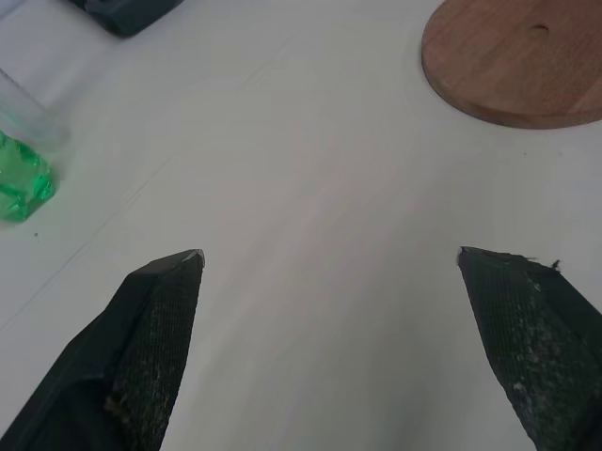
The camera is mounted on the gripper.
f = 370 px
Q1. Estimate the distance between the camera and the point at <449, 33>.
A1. The point at <449, 33> sits about 25.0 centimetres away.

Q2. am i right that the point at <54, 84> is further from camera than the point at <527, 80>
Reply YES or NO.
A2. YES

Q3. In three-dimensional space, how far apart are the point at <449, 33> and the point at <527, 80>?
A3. About 6.5 centimetres, straight-line.

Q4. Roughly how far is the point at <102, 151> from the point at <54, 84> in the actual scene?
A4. approx 13.4 centimetres

